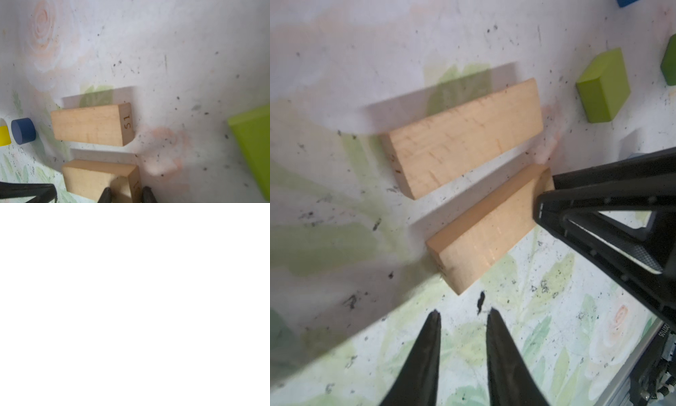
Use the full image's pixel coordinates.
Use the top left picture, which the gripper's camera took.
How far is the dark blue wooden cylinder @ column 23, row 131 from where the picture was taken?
16.1 cm

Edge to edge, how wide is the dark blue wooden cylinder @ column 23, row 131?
2.8 cm

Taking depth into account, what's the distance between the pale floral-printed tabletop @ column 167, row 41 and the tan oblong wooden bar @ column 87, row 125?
6.9 cm

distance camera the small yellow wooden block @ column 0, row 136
21.8 cm

